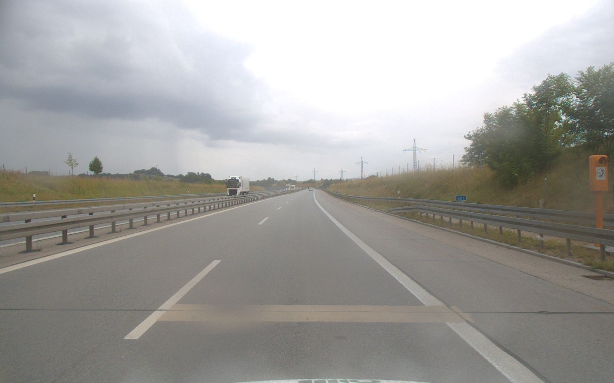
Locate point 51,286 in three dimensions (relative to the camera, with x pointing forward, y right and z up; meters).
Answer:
(7.99, -4.04, -1.45)

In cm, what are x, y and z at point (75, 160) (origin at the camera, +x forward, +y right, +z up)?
(6400, -2933, 332)

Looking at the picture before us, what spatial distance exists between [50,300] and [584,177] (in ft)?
64.6

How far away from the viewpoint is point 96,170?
77.4 metres

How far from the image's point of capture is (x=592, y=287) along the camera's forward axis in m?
8.44

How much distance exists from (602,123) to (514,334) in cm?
2006

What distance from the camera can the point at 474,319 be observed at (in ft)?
20.5

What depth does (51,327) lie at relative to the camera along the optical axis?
5.70m

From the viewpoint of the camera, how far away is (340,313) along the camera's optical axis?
6.34 meters

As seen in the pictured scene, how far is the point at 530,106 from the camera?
2652 centimetres

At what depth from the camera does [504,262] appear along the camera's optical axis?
1129 cm

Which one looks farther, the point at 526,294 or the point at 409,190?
the point at 409,190

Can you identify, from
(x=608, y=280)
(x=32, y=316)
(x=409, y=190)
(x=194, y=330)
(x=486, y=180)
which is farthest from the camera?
(x=409, y=190)

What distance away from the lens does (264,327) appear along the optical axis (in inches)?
230

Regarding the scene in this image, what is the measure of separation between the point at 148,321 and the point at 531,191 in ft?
73.2

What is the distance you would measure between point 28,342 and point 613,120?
21939mm

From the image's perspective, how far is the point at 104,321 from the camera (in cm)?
593

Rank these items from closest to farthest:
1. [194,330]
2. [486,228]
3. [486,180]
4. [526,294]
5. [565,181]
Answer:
[194,330]
[526,294]
[486,228]
[565,181]
[486,180]

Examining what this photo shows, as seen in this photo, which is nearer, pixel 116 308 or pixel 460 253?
pixel 116 308

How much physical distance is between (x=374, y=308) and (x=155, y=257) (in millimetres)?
6316

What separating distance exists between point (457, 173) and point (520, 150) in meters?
12.1

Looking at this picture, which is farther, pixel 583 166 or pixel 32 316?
pixel 583 166

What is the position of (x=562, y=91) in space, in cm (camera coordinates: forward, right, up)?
(2334, 1130, 418)
